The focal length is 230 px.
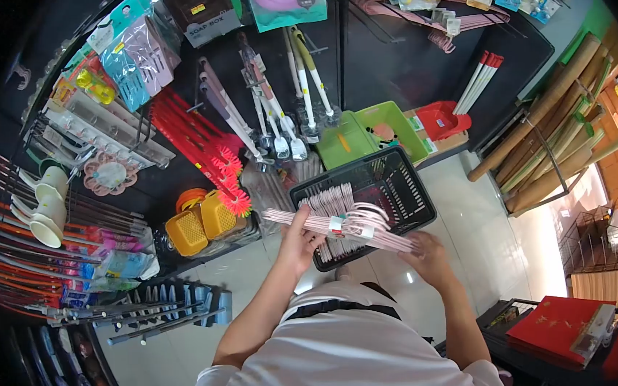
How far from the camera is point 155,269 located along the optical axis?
1135 mm

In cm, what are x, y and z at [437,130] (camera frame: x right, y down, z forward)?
(92.6, -48.0, 141.6)

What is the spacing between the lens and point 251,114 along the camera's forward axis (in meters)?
0.881

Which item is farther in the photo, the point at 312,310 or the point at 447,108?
the point at 447,108

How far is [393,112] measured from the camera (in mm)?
1264

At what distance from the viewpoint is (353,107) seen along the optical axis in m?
1.199

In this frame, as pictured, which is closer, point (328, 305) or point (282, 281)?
point (328, 305)

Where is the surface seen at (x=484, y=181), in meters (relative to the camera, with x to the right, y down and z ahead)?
(1.450, -0.127, 1.451)

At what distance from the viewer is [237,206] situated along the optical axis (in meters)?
0.789

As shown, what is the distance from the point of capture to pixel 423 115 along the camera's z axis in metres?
1.430

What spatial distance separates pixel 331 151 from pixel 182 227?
959mm

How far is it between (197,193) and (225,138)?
1.797 feet

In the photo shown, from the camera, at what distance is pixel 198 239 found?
119.8 cm

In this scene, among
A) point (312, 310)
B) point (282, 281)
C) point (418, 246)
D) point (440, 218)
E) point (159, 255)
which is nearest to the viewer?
point (312, 310)

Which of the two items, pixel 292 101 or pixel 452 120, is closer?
pixel 292 101

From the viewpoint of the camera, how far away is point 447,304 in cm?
34.6

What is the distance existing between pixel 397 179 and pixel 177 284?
155.3cm

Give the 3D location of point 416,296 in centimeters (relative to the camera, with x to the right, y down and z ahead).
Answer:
(64.0, 61.6, 113.6)

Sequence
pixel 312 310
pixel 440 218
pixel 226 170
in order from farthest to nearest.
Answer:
1. pixel 440 218
2. pixel 226 170
3. pixel 312 310

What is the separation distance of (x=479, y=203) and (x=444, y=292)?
1554 millimetres

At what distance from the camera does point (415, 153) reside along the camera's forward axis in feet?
4.052

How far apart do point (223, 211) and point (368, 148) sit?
0.868 meters

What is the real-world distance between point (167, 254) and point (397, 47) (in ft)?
5.830
